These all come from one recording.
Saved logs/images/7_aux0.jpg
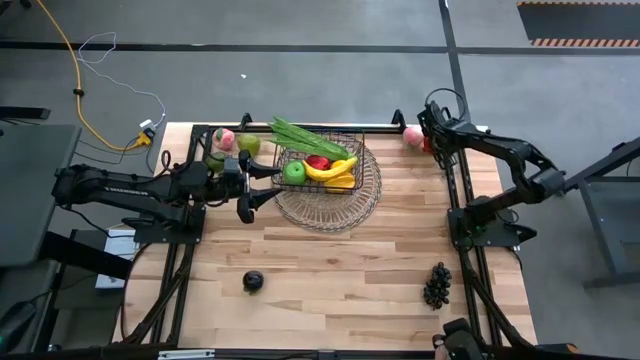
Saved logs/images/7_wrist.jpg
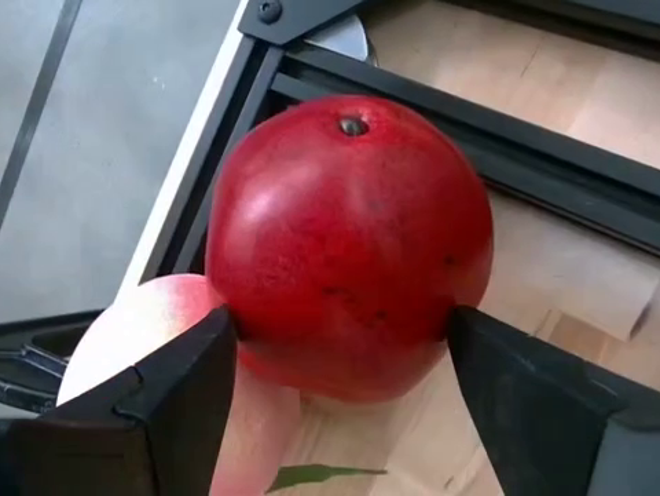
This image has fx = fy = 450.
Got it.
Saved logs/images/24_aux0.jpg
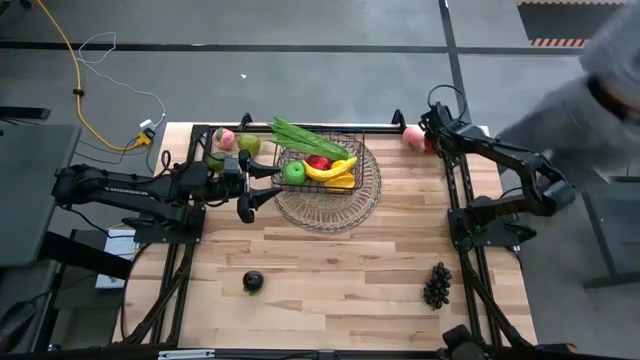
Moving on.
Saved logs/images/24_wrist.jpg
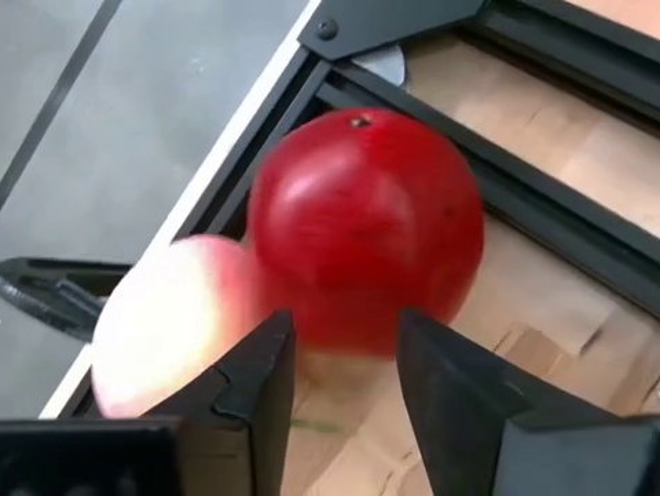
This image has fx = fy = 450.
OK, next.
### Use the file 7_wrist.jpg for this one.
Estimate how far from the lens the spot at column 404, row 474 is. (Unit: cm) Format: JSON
{"value_cm": 16.1}

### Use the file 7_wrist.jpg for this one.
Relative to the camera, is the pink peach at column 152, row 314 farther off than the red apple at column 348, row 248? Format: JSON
{"value": true}

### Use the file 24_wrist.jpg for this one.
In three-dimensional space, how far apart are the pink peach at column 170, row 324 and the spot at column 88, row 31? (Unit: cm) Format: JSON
{"value_cm": 179.4}

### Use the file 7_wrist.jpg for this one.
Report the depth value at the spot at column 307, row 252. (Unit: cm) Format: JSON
{"value_cm": 9.2}

